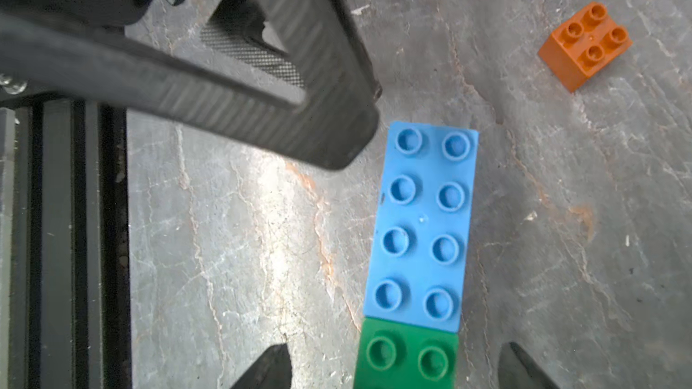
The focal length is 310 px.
[request] Would a block dropped immediately to the image-right of the blue brick near [420, 224] crowd the space between the blue brick near [420, 224] and the loose orange brick near [584, 45]?
[reply] yes
[request] In a depth map where nearer surfaces are rendered brighter, which of the blue brick near [420, 224] or the loose orange brick near [584, 45] would appear darker?
[reply] the loose orange brick
[request] Flicking between left and right images of a stereo camera here, which would appear to jump less: the loose orange brick near [584, 45] or the blue brick near [420, 224]?
[reply] the loose orange brick
[request] If I put my fingers on the right side of the blue brick near [420, 224], from the camera's view, are they between the blue brick near [420, 224] and the loose orange brick near [584, 45]?
[reply] yes
